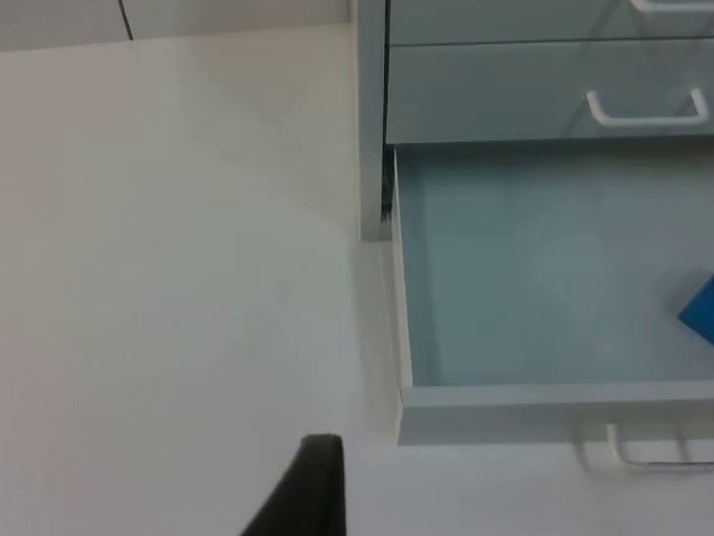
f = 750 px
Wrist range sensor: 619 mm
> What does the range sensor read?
619 mm
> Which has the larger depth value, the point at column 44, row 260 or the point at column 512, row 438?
the point at column 44, row 260
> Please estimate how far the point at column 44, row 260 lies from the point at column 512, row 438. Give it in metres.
0.351 m
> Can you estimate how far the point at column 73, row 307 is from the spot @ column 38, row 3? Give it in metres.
0.292 m
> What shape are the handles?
The handles are shaped like a shallow U, with a straight bar and bent ends.
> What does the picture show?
A grey drawer unit stands on a pale surface with its lowest visible drawer pulled open, a blue item partly visible inside it, and a dark gripper tip at the bottom of the view.
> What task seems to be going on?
Possibly putting something in or taking something out of a drawer, or closing it.
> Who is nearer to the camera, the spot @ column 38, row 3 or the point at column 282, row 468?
the point at column 282, row 468
